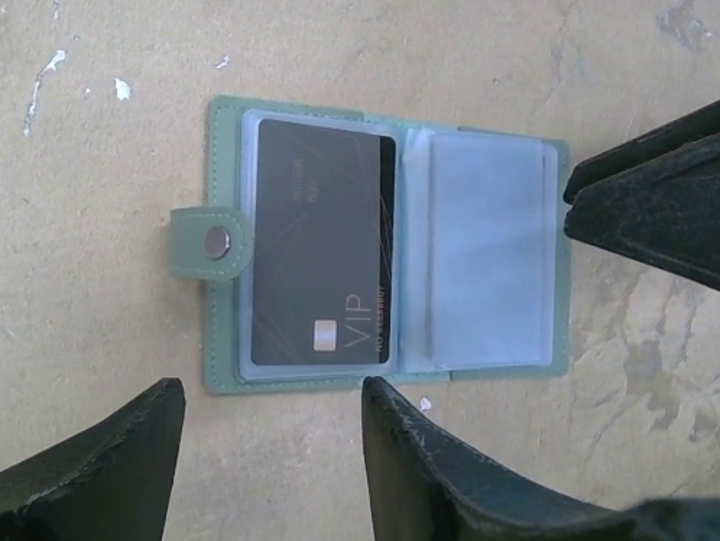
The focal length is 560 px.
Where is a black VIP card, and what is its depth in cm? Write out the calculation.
Location: (317, 240)
Edge pixels: (317, 367), (326, 127)
Apparent span = sqrt((326 - 317)^2 + (367 - 127)^2) = 240 px
Actual span: about 8.7 cm
Distance = focal length * actual span / apparent span = 560 * 8.7 / 240 = 20.3 cm
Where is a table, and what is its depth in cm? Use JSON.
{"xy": [6, 262], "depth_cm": 17.8}
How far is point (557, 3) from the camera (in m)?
0.248
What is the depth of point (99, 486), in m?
0.082
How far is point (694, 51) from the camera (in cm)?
27.7
